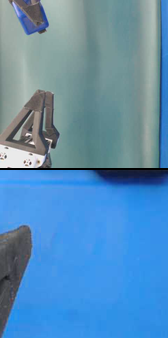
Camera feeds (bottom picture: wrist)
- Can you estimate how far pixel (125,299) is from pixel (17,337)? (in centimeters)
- 12.0 centimeters
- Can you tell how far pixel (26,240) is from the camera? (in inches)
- 6.4 inches
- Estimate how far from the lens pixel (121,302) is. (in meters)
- 0.473 meters
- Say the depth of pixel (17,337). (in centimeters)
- 45.2 centimeters
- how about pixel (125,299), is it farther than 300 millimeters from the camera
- Yes
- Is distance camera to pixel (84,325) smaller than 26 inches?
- Yes
